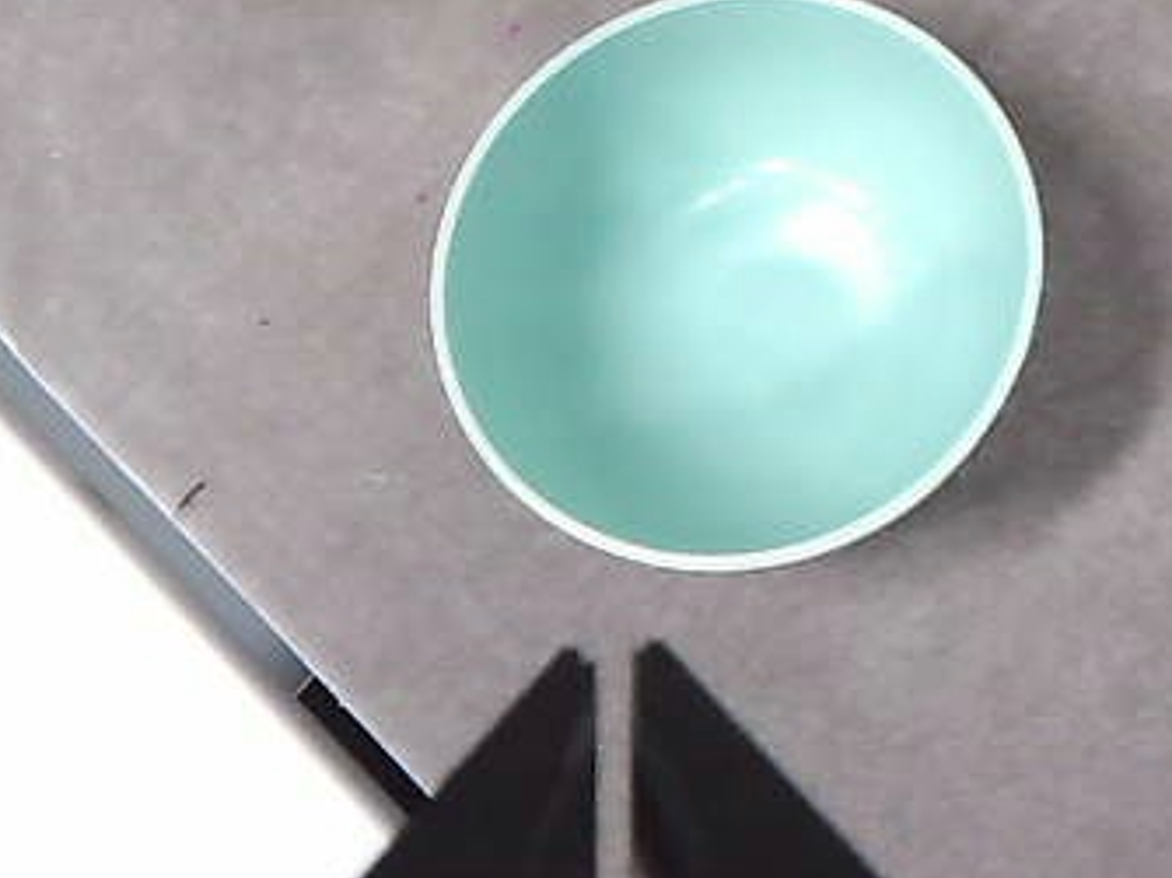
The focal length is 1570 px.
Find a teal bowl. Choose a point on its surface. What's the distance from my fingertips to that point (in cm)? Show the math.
Where the fingertips would meet: pixel (617, 699), depth ≈ 12.3 cm
Teal bowl: pixel (736, 274), depth ≈ 35.7 cm
Ahead = object depth − fingertip depth = 35.7 − 12.3 = 23.4 cm
Right of the fingertips ≈ 2.9 cm
Down from the fingertips ≈ -4.0 cm
Straight-line distance = √(ahead² + right² + down²) = √(23.4² + 2.9² + (-4.0)²) = 23.9 cm
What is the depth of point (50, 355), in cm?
40.8
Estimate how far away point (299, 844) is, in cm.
34.9
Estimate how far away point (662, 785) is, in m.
0.097
